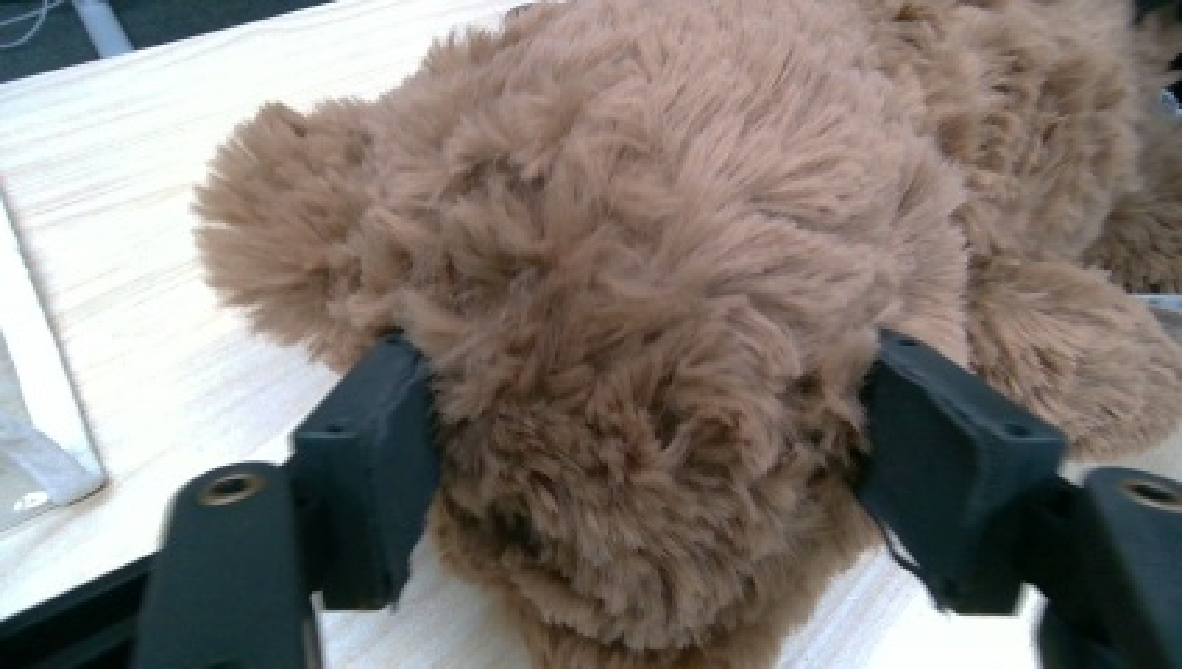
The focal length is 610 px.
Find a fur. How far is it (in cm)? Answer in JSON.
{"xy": [667, 188], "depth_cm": 8.6}
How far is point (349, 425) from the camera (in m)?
0.072
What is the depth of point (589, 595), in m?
0.091
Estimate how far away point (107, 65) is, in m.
0.290
